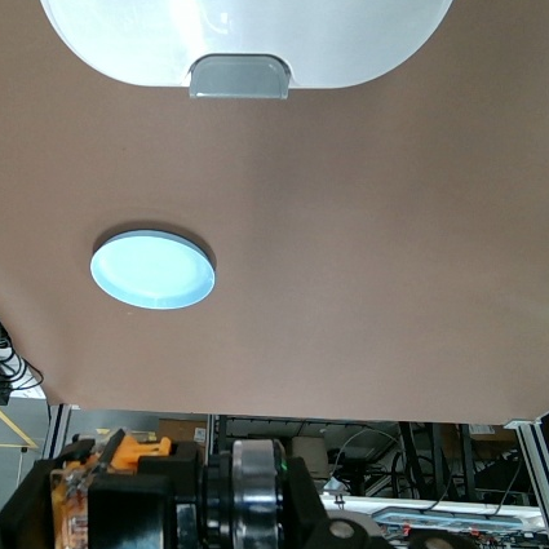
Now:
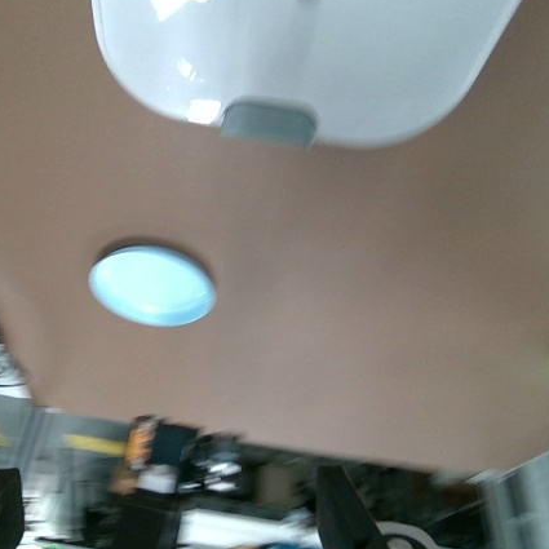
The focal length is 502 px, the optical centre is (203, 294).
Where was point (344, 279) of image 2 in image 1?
[347, 238]
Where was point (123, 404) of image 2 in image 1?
[143, 393]
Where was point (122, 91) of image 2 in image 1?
[90, 69]
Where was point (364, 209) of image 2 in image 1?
[359, 162]
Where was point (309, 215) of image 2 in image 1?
[302, 175]
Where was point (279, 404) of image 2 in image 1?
[299, 375]
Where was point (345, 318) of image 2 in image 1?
[354, 278]
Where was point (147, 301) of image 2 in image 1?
[151, 286]
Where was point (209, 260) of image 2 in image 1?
[207, 236]
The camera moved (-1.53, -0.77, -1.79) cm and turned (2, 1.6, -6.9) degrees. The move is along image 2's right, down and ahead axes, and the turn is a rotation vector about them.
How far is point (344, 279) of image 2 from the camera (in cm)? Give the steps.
Same point in image 1: (347, 238)
Lens distortion: small
With the camera's turn undone = (347, 238) rotated by (-2, -1.6, 6.9) degrees = (336, 273)
Shift in x = 336 − 344 = -8 px, too small to triangulate
Depth ≈ 70.4 cm
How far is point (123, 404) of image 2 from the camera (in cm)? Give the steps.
Same point in image 1: (143, 393)
Lens distortion: small
With the camera's turn undone = (143, 393) rotated by (-2, -1.6, 6.9) degrees = (116, 403)
Shift in x = 116 − 123 = -7 px, too small to triangulate
Depth ≈ 118.8 cm
